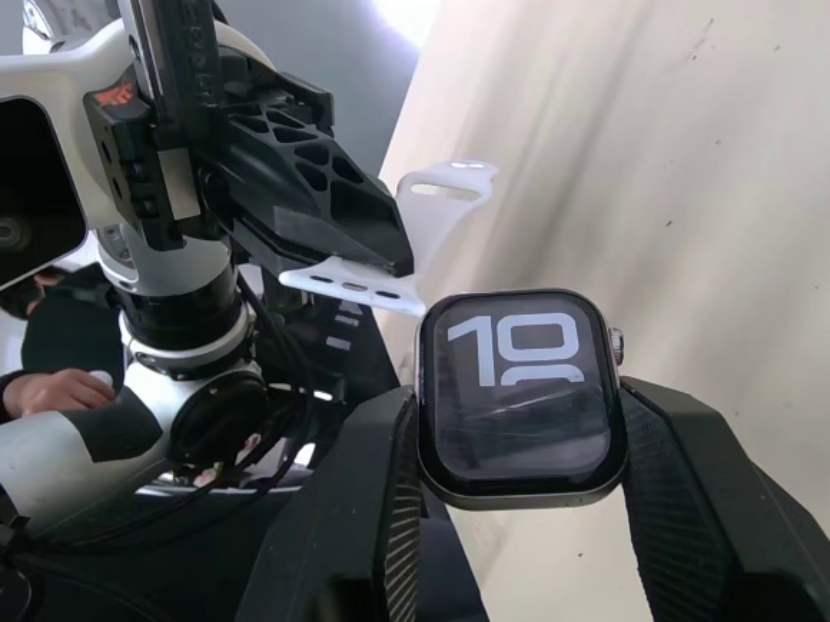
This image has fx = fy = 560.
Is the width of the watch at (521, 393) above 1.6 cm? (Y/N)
Y
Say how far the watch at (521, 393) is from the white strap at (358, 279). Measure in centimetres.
4.1 cm
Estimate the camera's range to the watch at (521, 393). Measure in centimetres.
9.5 cm
